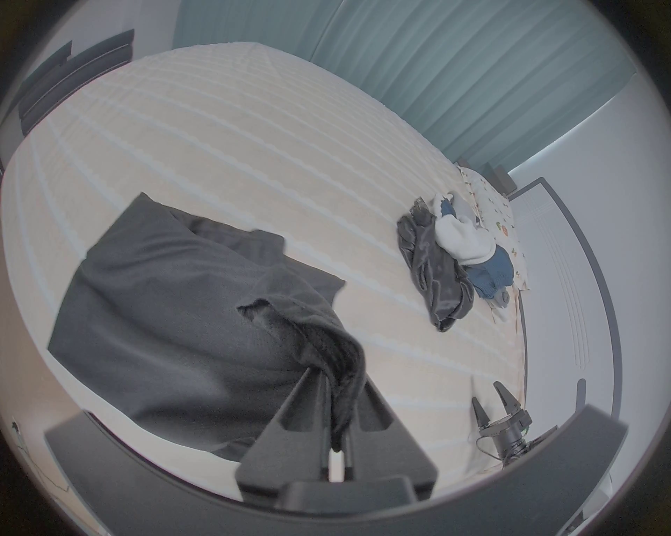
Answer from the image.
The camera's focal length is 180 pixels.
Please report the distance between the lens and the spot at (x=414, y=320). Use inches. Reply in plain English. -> The camera is 11.0 inches from the spot at (x=414, y=320).
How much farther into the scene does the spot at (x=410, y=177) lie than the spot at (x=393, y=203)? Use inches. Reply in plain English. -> Around 4.0 inches deeper.
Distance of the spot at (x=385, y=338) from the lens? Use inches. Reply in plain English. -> Approximately 9.5 inches.
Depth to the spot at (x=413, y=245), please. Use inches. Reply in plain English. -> That's 12.5 inches.
